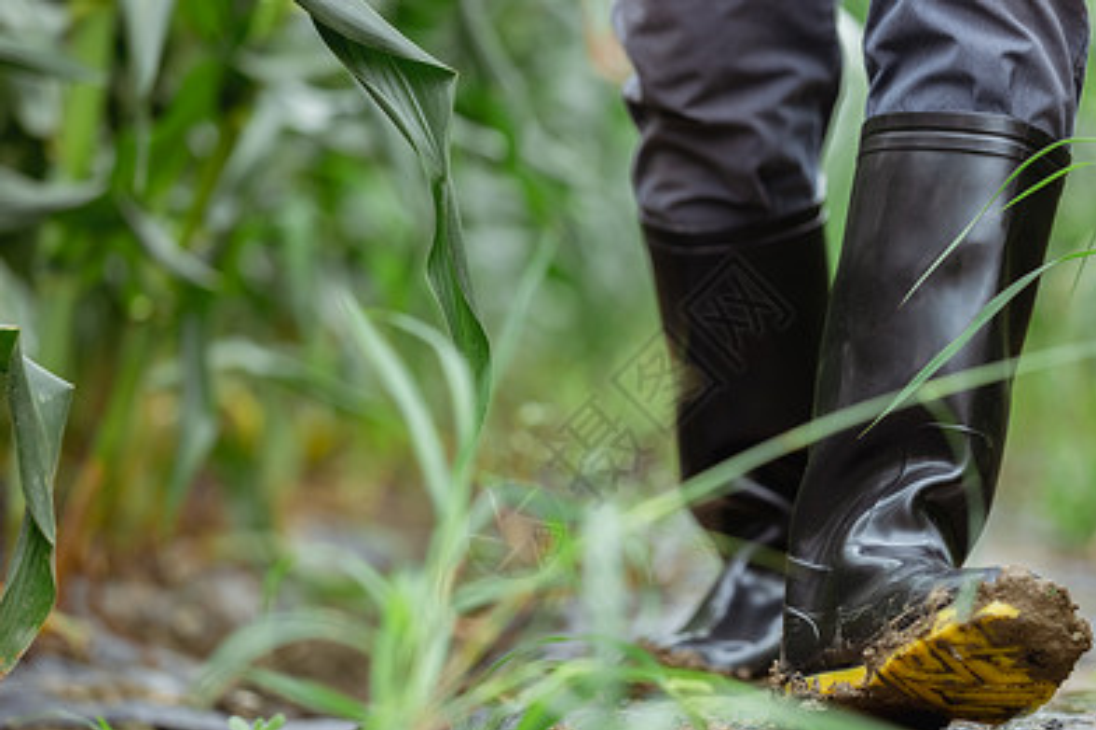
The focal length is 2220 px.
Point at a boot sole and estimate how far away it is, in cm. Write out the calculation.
Location: (965, 658)
Endpoints: (789, 692), (1086, 622)
Apparent size = √((1086 − 789)² + (692 − 622)²) = 305 px
Physical size ≈ 17.9 cm
Distance from the camera = focal length × physical size ÷ apparent size = 2220 × 17.9 ÷ 305 = 130.3 cm
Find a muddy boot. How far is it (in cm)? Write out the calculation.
Location: (924, 451)
Endpoints: (912, 714), (946, 116)
Apparent size = √((946 − 912)² + (714 − 116)²) = 599 px
Physical size ≈ 39.3 cm
Distance from the camera = focal length × physical size ÷ apparent size = 2220 × 39.3 ÷ 599 = 145.7 cm
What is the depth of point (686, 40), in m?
1.708
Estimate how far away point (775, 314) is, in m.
1.782
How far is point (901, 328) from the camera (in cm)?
146.1
